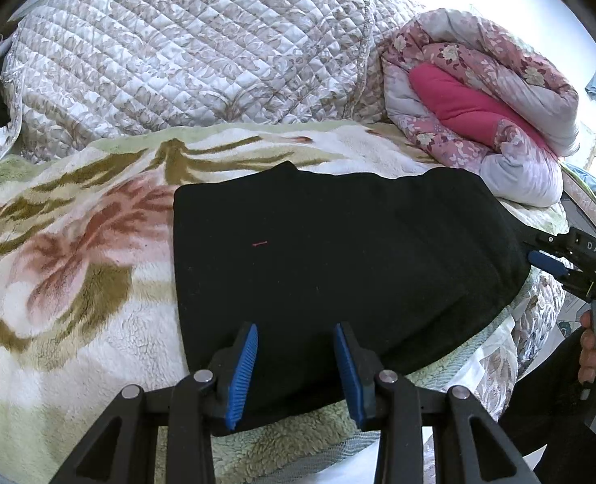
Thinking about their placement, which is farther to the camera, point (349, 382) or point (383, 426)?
point (349, 382)

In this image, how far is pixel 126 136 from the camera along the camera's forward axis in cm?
33.2

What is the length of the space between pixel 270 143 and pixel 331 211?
182 millimetres

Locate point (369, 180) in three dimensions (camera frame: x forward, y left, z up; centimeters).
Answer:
(25.6, -7.7, 6.7)

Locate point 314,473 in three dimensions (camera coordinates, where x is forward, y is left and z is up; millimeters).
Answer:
(80, -9, -110)

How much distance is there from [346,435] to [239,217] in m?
0.16

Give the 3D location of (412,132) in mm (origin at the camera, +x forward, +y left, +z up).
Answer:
(486, -257, 254)

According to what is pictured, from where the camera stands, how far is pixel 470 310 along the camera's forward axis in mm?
150

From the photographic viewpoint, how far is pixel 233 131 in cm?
35.7

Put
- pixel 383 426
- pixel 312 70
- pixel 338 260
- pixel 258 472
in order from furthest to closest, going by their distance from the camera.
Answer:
pixel 312 70 > pixel 338 260 > pixel 258 472 > pixel 383 426

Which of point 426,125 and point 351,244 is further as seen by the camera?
point 426,125

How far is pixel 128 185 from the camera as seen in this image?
0.23 m

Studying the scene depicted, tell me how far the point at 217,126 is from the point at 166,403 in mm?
425

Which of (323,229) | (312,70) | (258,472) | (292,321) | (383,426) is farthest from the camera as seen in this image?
(312,70)

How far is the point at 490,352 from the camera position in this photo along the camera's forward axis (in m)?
0.15

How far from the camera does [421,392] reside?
0.217ft

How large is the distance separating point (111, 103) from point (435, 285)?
0.55m

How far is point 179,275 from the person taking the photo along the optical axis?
0.14 metres

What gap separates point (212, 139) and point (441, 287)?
0.36 m

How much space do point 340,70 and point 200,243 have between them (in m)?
0.52

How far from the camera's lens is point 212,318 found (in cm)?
12.4

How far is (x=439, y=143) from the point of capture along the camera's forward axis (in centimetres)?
42.2

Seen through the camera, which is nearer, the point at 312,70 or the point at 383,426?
the point at 383,426
